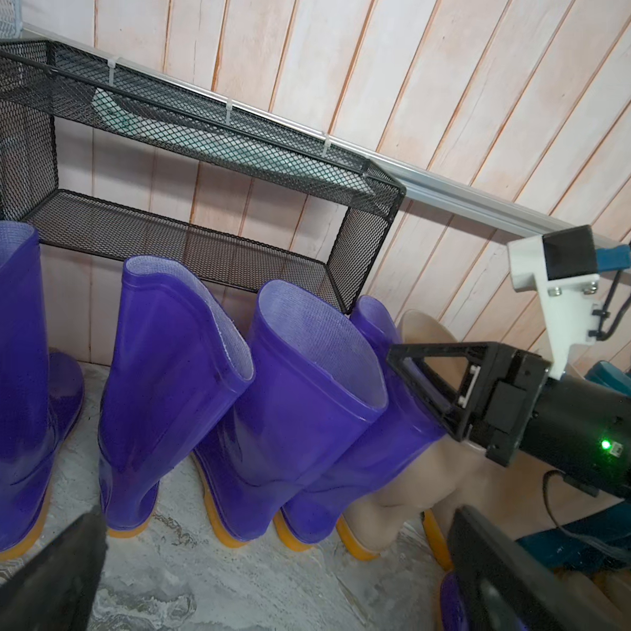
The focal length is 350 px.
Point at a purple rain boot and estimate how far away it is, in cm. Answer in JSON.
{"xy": [316, 397], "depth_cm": 27.4}
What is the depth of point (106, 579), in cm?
35.4
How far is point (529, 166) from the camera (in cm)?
45.6
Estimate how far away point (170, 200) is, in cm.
44.4
